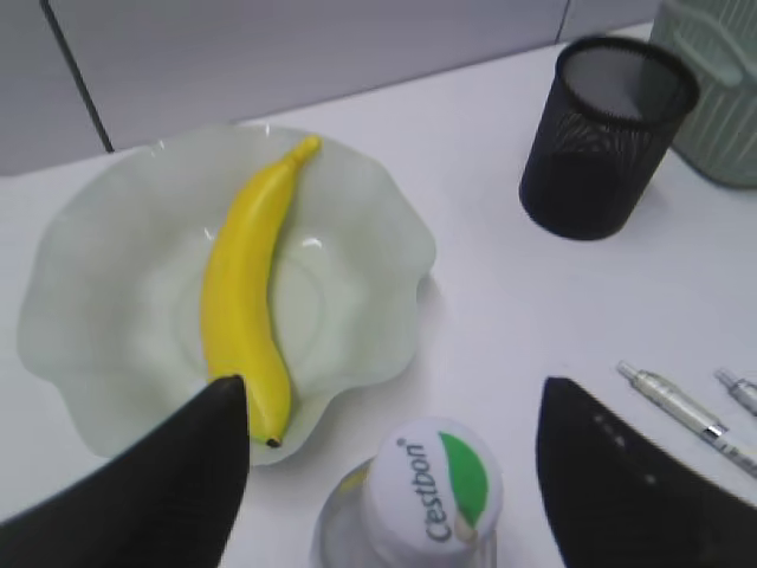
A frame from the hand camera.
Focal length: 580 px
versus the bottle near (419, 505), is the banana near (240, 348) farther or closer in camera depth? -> Farther
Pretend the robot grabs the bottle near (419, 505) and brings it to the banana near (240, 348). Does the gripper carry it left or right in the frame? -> Left
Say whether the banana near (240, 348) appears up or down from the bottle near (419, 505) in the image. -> Up
